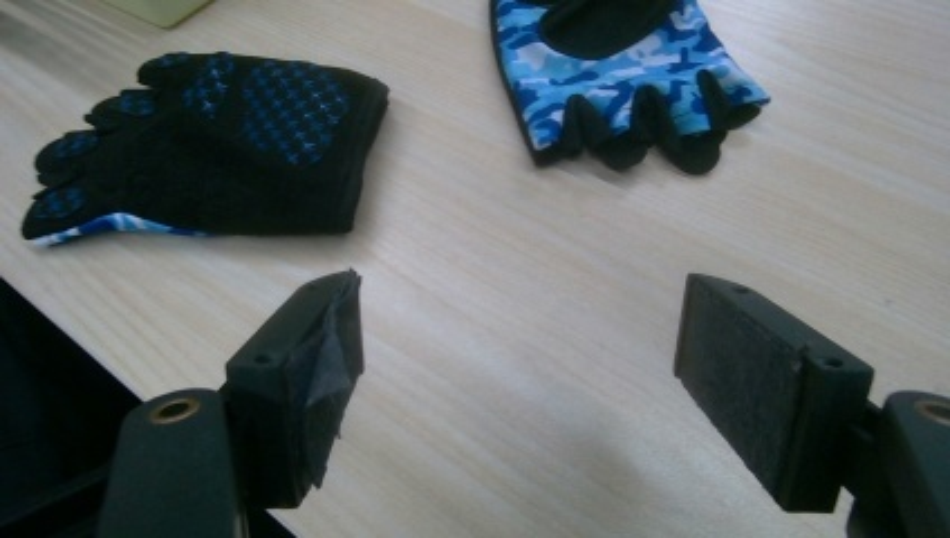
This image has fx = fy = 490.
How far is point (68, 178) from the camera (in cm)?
16.8
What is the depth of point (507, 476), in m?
0.127
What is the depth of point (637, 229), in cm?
16.2
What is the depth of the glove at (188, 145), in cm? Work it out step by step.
True size ≈ 12.5 cm
Endpoints: (40, 151), (374, 138)
Size in the image = √((374 - 40)² + (151 - 138)²) = 334 px
Distance from the camera = focal length · true size / size in the image = 490 · 12.5 / 334 = 18.3 cm
